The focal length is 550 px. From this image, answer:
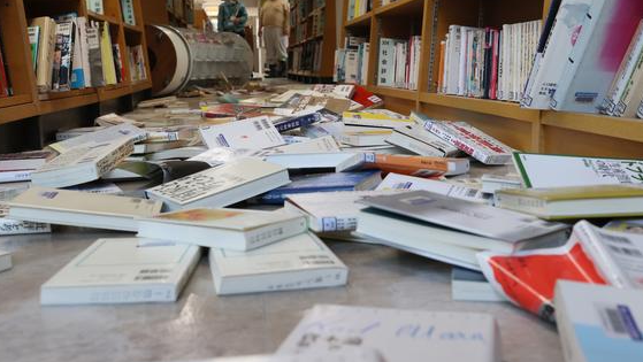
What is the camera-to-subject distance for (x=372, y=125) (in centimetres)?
192

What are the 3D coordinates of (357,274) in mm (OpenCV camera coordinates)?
(51, 132, 785)

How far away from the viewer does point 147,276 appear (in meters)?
0.71

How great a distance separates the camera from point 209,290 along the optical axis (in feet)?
2.39

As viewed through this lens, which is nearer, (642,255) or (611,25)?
(642,255)

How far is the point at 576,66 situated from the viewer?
4.25 ft

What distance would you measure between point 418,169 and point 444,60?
117 centimetres

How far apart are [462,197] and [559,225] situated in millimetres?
282

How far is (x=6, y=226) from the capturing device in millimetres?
974

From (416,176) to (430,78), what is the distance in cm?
135

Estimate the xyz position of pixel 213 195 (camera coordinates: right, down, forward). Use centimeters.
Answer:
(-20, 3, 103)

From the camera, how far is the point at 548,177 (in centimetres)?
105

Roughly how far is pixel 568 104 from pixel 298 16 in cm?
822

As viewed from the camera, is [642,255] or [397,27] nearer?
[642,255]

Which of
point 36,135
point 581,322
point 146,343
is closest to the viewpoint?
point 581,322

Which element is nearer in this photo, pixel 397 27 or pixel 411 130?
pixel 411 130

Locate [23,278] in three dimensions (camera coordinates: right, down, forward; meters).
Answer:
(-0.43, 0.14, 0.79)

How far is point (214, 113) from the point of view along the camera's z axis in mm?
2660

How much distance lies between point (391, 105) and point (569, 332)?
2.82 meters

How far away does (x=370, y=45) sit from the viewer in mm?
3619

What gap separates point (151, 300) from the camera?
69cm

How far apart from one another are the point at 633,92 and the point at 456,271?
2.52 feet

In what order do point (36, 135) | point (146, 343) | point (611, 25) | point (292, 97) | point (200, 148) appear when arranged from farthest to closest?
point (292, 97) → point (36, 135) → point (200, 148) → point (611, 25) → point (146, 343)
